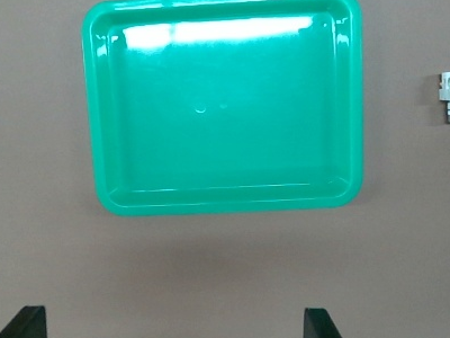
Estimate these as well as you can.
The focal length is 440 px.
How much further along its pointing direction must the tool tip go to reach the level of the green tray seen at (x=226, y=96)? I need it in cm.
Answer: 39.9 centimeters
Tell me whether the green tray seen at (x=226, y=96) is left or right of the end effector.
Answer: right
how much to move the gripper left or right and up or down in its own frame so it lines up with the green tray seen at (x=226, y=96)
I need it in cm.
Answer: 3.9 centimeters to the right, then 9.9 centimeters up
